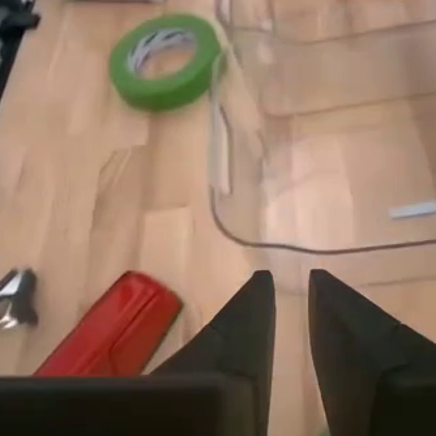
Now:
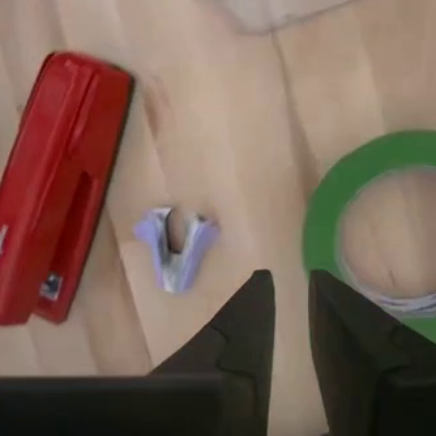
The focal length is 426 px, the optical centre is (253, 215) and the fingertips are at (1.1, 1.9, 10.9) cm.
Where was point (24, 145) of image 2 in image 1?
[79, 334]
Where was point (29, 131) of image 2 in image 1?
[89, 323]
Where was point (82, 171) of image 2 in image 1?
[115, 369]
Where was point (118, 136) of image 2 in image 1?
[155, 347]
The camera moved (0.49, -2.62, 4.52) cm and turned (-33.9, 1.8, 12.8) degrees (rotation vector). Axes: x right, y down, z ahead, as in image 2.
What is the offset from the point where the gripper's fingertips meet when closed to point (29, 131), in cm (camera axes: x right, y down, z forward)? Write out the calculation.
In image 1: (89, 323)
Lens distortion: small
Without the rotation = (89, 323) rotated by (33.9, -1.8, -12.8) degrees = (72, 102)
Shift in x = 72 - 29 = 43 px
Pixels from centre = 72 - 253 = -181 px
Depth = (focal length * move right - pixels from centre * move ahead) / shift = (426 * 0.49 - (-181) * 4.52) / 43 = (208.74 - (-818.12)) / 43 = 1026.86 / 43 = 23.9 cm
Right of the camera ~ -12.7 cm
Down from the camera ~ -4.8 cm
Offset = (right, down, depth) - fingertips = (-12.7, -4.8, 23.9) - (1.1, 1.9, 10.9) = (-13.8, -6.7, 13.0) cm
Between the fingers? no
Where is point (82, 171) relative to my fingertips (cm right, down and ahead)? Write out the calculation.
In image 1: (115, 369)
Lens distortion: small
Without the rotation = (115, 369) rotated by (33.9, -1.8, -12.8) degrees = (115, 138)
Shift in x = 115 - 82 = 33 px
Pixels from centre = 115 - 253 = -138 px
Depth = (focal length * move right - pixels from centre * move ahead) / shift = (426 * 0.49 - (-138) * 4.52) / 33 = (208.74 - (-623.76)) / 33 = 832.5 / 33 = 25.2 cm
Right of the camera = (x - centre x) * depth / focal length = (82 - 253) * 25.2 / 426 = -10.1 cm
Down from the camera = (y - centre y) * depth / focal length = (171 - 215) * 25.2 / 426 = -2.6 cm
Offset = (right, down, depth) - fingertips = (-10.1, -2.6, 25.2) - (1.1, 1.9, 10.9) = (-11.2, -4.5, 14.3) cm
Between the fingers? no
